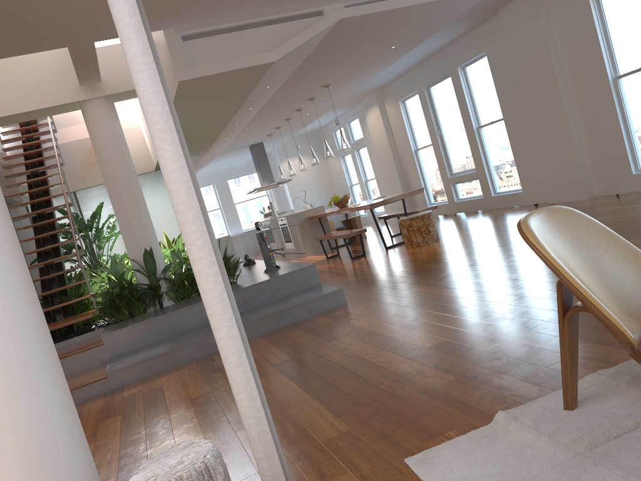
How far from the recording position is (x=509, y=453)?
184 cm

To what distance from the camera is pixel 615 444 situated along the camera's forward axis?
5.58 ft

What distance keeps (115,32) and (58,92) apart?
1.38 metres

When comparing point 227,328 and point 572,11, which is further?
point 572,11

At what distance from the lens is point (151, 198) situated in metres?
9.87

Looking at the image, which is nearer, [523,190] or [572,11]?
[572,11]

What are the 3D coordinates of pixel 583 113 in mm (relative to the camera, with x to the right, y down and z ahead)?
(3240, -1568, 6833)

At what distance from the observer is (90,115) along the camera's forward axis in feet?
18.2

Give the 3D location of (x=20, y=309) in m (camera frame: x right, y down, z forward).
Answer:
(-0.86, 0.20, 1.59)

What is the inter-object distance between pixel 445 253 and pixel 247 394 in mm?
4566

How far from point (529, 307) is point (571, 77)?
15.2 feet

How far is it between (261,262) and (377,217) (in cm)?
615

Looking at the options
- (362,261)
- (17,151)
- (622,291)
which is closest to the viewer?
(622,291)

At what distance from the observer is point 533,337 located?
2837mm

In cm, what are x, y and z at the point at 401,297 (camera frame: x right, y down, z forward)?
(67, 48, 462)

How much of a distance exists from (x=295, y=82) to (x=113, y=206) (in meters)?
3.00

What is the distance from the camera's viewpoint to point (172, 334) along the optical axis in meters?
5.11

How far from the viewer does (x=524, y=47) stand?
7.24 meters

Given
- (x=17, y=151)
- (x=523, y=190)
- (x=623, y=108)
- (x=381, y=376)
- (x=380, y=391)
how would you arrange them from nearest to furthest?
(x=380, y=391) < (x=381, y=376) < (x=623, y=108) < (x=523, y=190) < (x=17, y=151)

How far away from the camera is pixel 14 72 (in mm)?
5291

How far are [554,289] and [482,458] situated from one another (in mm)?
2006

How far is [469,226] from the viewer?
778 cm
